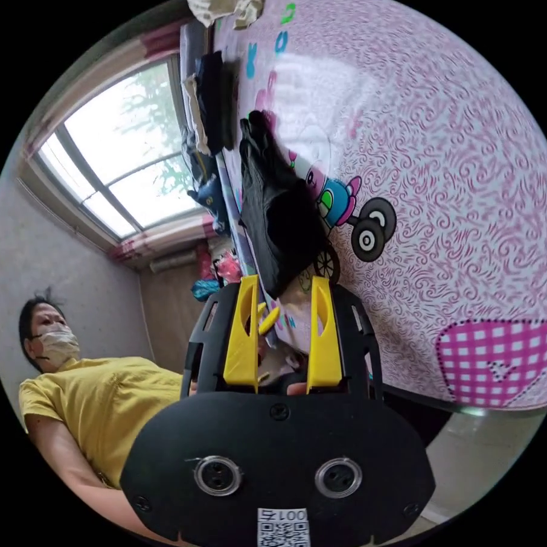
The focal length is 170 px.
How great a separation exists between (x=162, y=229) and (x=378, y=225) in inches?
113.48

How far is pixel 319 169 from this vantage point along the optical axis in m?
0.162

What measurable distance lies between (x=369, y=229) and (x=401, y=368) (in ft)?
0.437

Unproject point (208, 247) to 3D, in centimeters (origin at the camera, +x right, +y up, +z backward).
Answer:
(-110.8, 43.9, -276.4)

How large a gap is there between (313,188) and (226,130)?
1.998ft

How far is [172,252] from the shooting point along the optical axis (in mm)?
2838

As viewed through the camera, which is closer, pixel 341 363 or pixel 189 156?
pixel 341 363

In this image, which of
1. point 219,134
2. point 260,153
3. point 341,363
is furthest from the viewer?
point 219,134

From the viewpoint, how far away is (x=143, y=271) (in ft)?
9.428

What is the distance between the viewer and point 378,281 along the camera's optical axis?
0.432 feet

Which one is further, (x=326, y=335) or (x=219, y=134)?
(x=219, y=134)

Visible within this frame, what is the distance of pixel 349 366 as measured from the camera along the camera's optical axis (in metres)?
0.061

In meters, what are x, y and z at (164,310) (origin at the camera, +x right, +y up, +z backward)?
(-2.019, -0.657, -2.731)

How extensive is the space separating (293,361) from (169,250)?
2859 mm

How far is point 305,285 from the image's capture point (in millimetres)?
283

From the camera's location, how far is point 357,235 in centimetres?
14.2

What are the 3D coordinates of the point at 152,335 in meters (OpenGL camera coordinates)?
(-2.287, -1.136, -2.604)

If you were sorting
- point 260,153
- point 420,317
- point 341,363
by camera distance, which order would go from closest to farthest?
point 341,363, point 420,317, point 260,153

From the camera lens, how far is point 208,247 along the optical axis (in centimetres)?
277.0

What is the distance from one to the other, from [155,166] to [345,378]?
2.583 metres

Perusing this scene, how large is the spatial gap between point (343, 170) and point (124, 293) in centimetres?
347.7

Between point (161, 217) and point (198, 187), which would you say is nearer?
point (198, 187)

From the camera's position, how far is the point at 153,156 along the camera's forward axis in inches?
57.85
